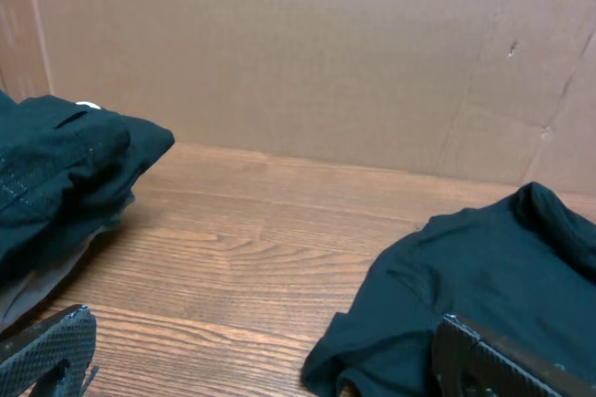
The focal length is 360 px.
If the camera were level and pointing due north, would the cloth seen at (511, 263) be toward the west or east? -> east
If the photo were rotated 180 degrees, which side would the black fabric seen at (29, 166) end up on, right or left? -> right
